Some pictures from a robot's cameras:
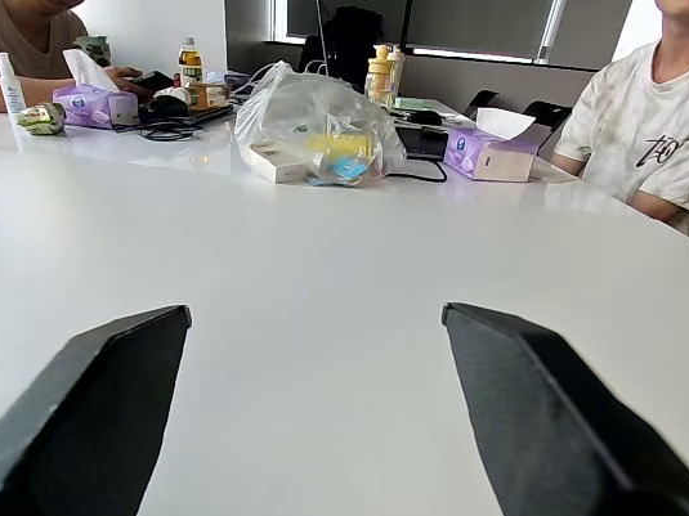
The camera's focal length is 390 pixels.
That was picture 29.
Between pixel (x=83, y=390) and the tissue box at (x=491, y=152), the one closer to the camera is pixel (x=83, y=390).
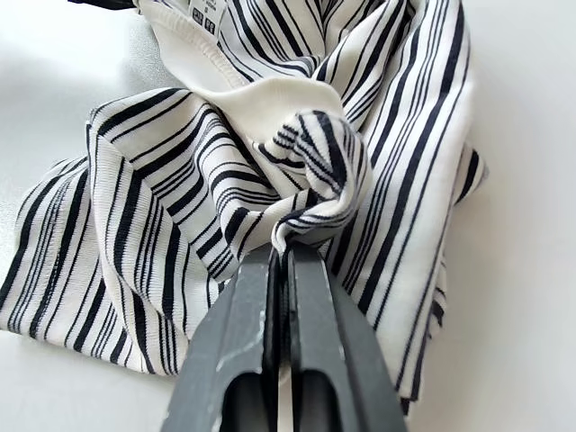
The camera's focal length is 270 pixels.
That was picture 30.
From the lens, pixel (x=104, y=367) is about 111 millimetres away.
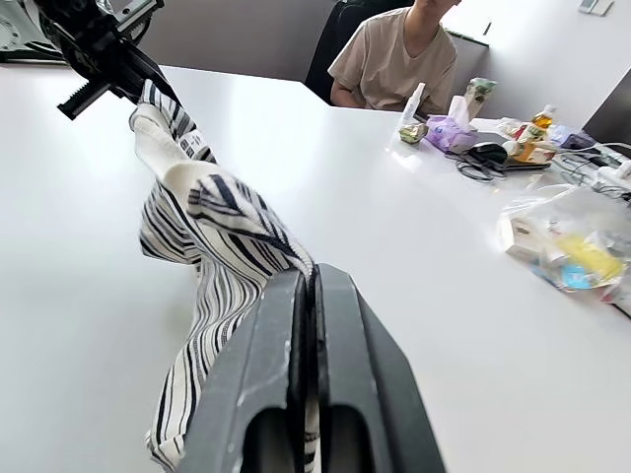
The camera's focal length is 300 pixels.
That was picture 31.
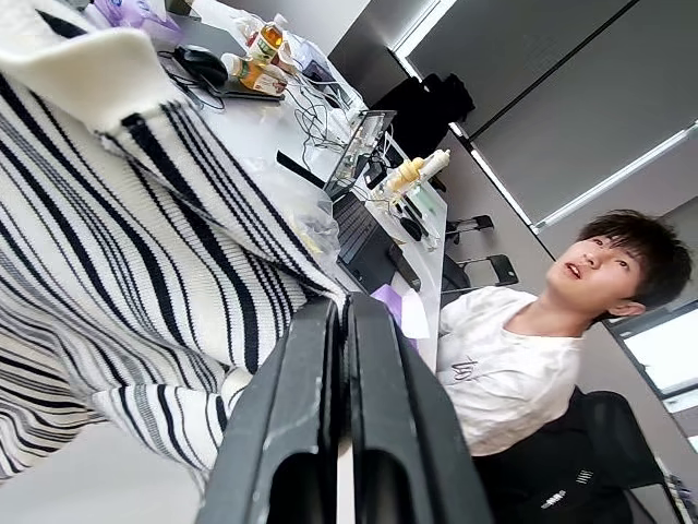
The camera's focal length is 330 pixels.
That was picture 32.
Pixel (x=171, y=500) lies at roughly 290 millimetres from the camera.
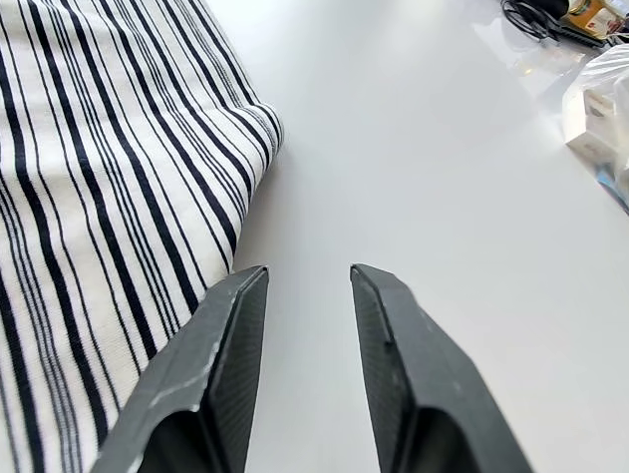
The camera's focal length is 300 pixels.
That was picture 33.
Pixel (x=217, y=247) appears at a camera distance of 127 millimetres.
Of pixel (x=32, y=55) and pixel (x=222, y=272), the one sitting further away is pixel (x=32, y=55).
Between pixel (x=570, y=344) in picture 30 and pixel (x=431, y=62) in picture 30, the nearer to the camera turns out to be pixel (x=570, y=344) in picture 30.
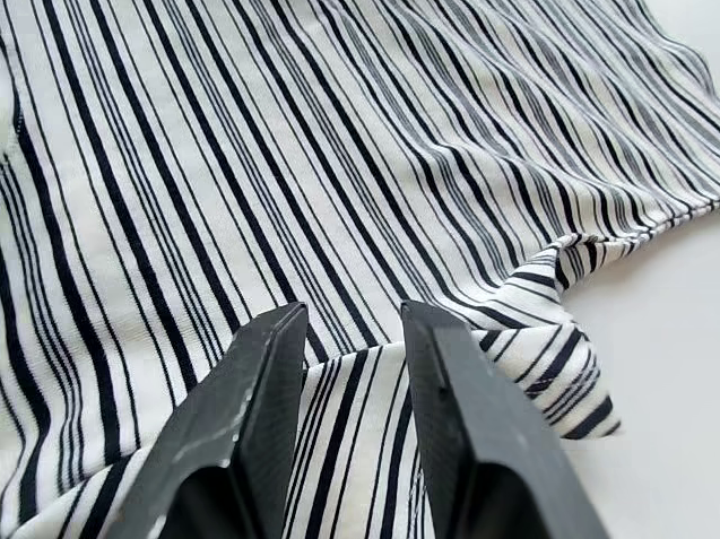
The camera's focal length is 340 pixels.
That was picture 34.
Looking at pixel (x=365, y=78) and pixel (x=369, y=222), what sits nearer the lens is pixel (x=369, y=222).
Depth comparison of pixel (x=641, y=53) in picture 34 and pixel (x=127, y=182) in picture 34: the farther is pixel (x=641, y=53) in picture 34.
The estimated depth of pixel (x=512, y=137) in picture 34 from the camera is 204 millimetres.
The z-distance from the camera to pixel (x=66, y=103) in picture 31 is 258 millimetres.
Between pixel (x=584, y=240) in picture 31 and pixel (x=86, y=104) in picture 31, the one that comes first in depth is pixel (x=86, y=104) in picture 31.
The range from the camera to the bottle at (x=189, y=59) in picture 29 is 927 millimetres.
